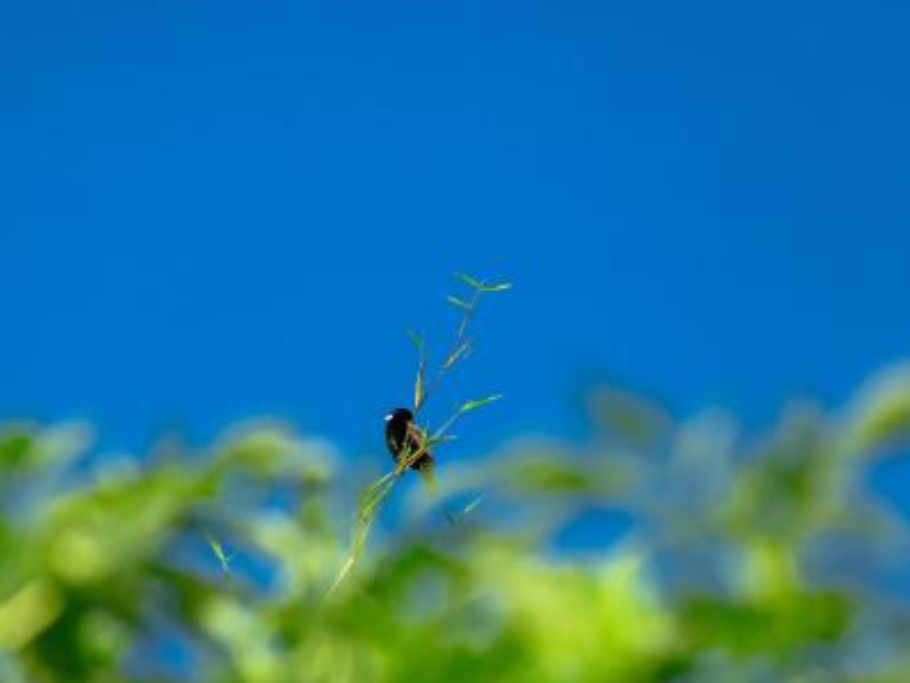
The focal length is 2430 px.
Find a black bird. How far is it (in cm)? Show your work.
Pixel: (409, 445)
Edge pixels: (391, 414), (432, 491)
Size in the image = √((432 - 391)² + (491 - 414)²) = 87 px
Real size ≈ 10.5 cm
Depth = focal length × real size / size in the image = 2430 × 10.5 / 87 = 293.3 cm
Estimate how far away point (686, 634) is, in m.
1.73
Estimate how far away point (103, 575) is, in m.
1.88
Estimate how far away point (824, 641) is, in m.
1.72
